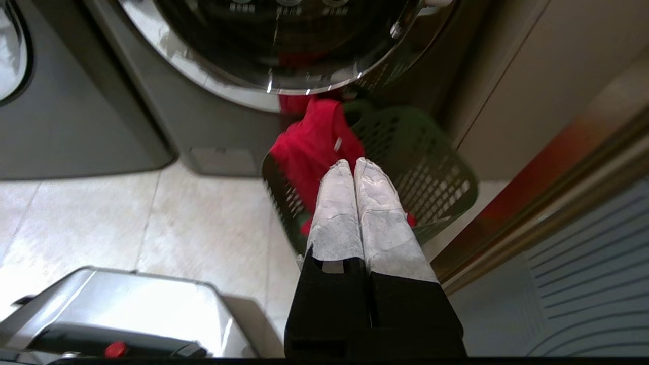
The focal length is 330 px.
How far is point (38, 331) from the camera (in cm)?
52.9
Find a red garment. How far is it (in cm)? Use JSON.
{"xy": [318, 141], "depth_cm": 66.3}
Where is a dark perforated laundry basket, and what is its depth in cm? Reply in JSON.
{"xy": [408, 148], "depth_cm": 80.3}
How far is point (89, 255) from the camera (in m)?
0.855
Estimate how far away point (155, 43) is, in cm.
57.1
